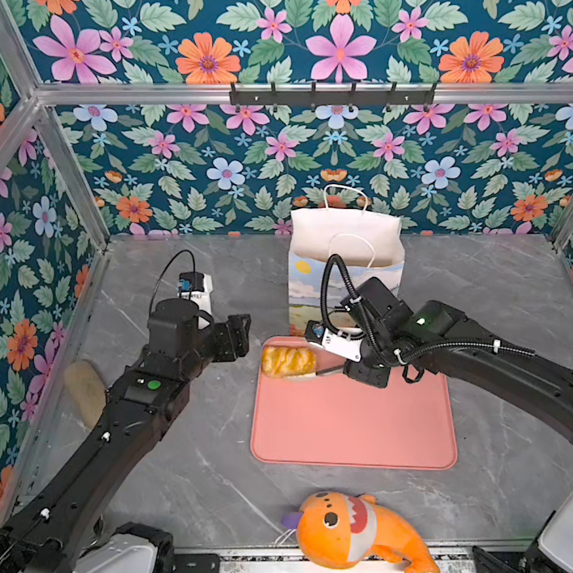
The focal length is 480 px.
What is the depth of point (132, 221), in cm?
124.0
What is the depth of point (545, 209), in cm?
120.7
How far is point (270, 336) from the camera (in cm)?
103.8
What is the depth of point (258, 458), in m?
0.877
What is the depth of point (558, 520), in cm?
60.4
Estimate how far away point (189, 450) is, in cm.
90.3
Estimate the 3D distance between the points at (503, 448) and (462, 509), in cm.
14.3
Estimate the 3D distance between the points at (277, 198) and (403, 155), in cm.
31.8
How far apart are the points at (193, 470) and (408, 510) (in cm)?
38.8
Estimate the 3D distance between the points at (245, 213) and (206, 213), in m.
0.098
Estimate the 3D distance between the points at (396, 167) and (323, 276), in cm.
51.4
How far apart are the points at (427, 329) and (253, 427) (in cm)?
46.2
